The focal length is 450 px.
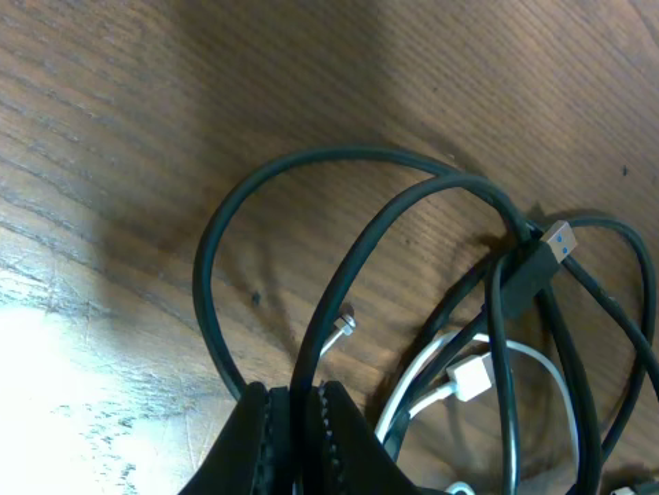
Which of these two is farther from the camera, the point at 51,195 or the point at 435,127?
the point at 435,127

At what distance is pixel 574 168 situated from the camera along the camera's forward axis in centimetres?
19.6

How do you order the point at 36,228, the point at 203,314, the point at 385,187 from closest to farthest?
the point at 36,228 < the point at 203,314 < the point at 385,187

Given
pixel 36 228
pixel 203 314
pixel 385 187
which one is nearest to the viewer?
pixel 36 228

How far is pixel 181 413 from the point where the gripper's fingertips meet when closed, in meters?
0.060

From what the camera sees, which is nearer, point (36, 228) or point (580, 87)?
point (36, 228)

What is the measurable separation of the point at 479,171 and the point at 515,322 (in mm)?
66

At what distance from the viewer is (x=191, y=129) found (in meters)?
0.130

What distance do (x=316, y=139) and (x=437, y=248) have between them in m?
0.062

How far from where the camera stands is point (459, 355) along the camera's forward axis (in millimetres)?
179

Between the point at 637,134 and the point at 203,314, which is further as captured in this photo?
the point at 637,134

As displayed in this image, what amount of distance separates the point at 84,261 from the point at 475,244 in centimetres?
13.9

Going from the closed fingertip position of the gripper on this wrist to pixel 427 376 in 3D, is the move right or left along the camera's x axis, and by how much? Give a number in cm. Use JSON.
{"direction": "right", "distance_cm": 4.6}

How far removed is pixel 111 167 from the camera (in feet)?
0.399

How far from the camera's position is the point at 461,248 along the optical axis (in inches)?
6.94

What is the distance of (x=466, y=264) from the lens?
0.178m

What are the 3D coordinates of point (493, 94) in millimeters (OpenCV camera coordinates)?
(62, -58, 174)

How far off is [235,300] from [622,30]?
0.198m

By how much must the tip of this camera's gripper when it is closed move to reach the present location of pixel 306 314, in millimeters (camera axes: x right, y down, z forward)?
(1, -11, 57)

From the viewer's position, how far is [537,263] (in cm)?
17.3

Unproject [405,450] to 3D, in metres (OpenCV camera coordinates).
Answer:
(0.029, 0.079, 0.176)

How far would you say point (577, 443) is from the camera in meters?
0.216

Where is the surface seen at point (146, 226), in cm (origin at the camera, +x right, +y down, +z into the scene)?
(-5.4, -0.6, 12.7)

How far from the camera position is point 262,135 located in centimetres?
13.9

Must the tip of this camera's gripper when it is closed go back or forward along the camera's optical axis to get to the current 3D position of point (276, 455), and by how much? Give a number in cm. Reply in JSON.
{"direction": "back", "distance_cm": 2.1}

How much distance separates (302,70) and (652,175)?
0.578 ft

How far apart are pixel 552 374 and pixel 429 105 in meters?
0.130
